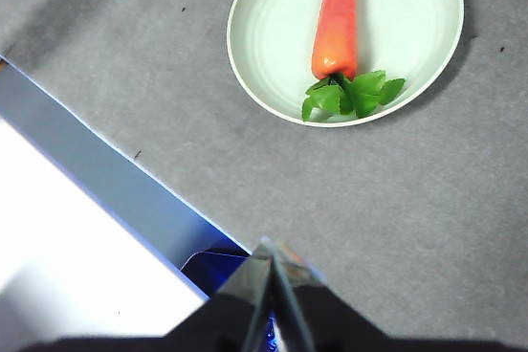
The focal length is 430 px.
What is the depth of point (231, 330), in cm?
8.1
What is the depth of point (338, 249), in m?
0.342
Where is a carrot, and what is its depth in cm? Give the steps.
Position in the image: (335, 49)
Opposite edges: (320, 13), (356, 13)
Size in the image = 356 - 320 = 36 px
True size: about 3.0 cm
Distance = focal length * true size / size in the image = 430 * 3.0 / 36 = 35.8 cm
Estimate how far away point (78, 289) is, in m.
0.401
